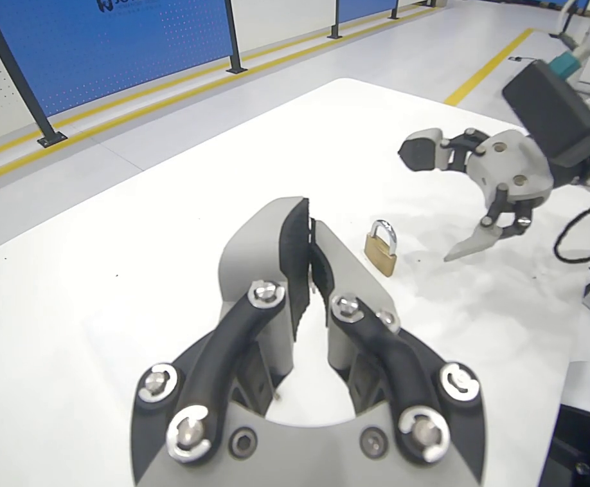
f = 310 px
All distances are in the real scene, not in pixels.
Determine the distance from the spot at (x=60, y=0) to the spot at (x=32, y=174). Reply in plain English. The spot at (x=60, y=0) and the spot at (x=32, y=174) sit about 0.92 m from each other.
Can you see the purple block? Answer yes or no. No.
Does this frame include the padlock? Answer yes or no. Yes.
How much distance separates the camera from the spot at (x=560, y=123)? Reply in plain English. The distance from the camera to the spot at (x=560, y=123) is 0.17 m.
